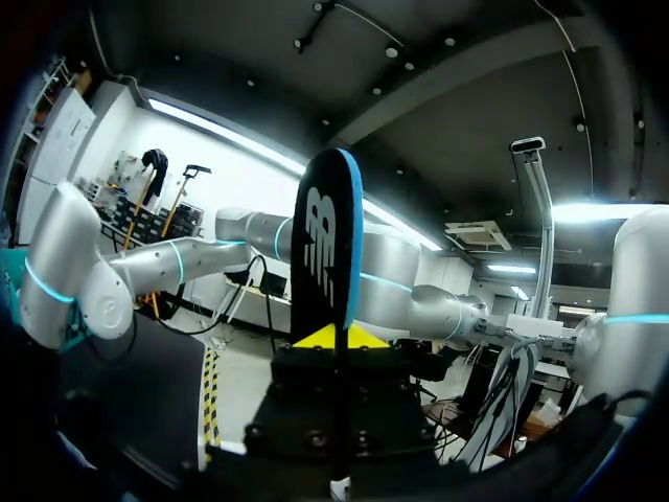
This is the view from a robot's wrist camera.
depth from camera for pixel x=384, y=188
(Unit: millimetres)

3464 mm

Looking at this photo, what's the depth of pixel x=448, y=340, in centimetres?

43.9 cm

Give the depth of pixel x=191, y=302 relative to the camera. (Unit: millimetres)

2507 mm

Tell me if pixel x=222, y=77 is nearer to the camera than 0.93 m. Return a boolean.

false

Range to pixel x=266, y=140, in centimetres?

270.0 cm

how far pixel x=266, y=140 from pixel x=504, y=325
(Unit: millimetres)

3174 mm

